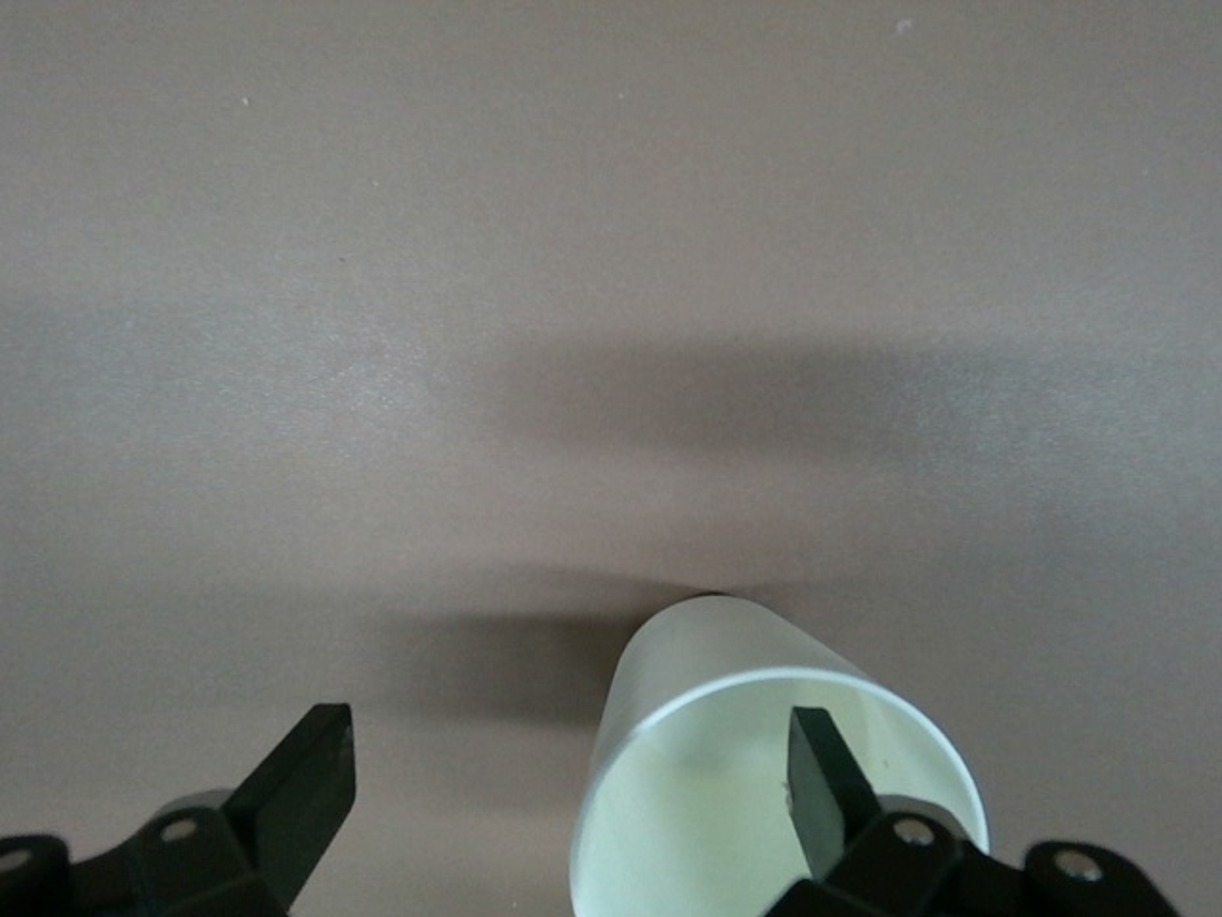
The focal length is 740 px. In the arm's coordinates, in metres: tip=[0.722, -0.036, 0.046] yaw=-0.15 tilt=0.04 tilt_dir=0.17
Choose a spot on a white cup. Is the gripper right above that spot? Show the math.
White cup: at (684, 830)
Going straight down, the gripper lands at: (570, 746)
Error right in the picture ≈ 0.028 m
Error up in the picture ≈ -0.036 m
Picture right, in the arm's axes = (cos(yaw), sin(yaw)) = (cos(-0.15), sin(-0.15)) = (0.989, -0.149)
Picture up, in the arm's axes = (-sin(yaw), cos(yaw)) = (0.149, 0.989)
Move = error right × picture right + error up × picture up = 0.028 × (0.989, -0.149) + (-0.036) × (0.149, 0.989) = (0.022, -0.040) m
New position = tip + move = (0.722, -0.036) + (0.022, -0.040) = (0.744, -0.076) m
Length of the move = √(0.022² + (-0.040)²) = 0.046 m
Lined up (within 0.02 m)? 0.046 ≥ 0.02, so no
